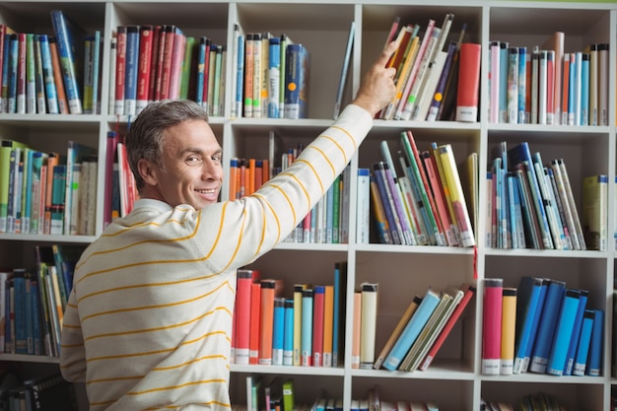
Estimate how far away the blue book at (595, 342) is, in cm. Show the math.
Edges: (600, 309), (593, 376)
Physical size ≈ 22.8 cm
Apparent size = √((600 − 593)² + (376 − 309)²) = 67 px
Focal length ≈ 630 px
Distance from the camera = focal length × physical size / apparent size = 630 × 22.8 / 67 = 214.4 cm
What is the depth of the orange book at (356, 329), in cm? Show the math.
Edges: (357, 291), (355, 368)
Physical size ≈ 26.7 cm
Apparent size = √((357 − 355)² + (368 − 291)²) = 77 px
Distance from the camera = focal length × physical size / apparent size = 630 × 26.7 / 77 = 218.5 cm
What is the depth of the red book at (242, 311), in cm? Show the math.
Edges: (245, 269), (240, 363)
Physical size ≈ 33.0 cm
Apparent size = √((245 − 240)² + (363 − 269)²) = 94 px
Distance from the camera = focal length × physical size / apparent size = 630 × 33.0 / 94 = 221.2 cm
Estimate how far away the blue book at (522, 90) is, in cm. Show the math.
Edges: (522, 47), (522, 123)
Physical size ≈ 26.7 cm
Apparent size = 123 − 47 = 76 px
Distance from the camera = focal length × physical size / apparent size = 630 × 26.7 / 76 = 221.3 cm
